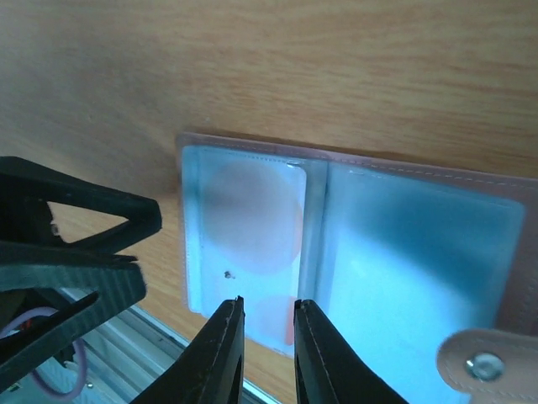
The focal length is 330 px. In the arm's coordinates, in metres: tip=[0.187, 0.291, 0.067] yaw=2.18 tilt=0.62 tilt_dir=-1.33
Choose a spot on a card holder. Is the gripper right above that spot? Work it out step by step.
Card holder: pixel (414, 254)
Spot straight below the gripper: (333, 261)
Offset right in the picture ≈ 0.029 m
Offset up in the picture ≈ 0.009 m
Picture right, in the arm's axes = (cos(yaw), sin(yaw)) = (cos(2.18), sin(2.18)) = (-0.572, 0.820)
Picture up, in the arm's axes = (-sin(yaw), cos(yaw)) = (-0.820, -0.572)
Move = offset right · picture right + offset up · picture up = 0.029 · (-0.572, 0.820) + 0.009 · (-0.820, -0.572) = (-0.024, 0.019) m
New position = tip + move = (0.187, 0.291) + (-0.024, 0.019) = (0.163, 0.310) m
Distance to move = √((-0.024)² + 0.019²) = 0.031 m
Lined up (within 0.02 m)? 0.031 ≥ 0.02, so no
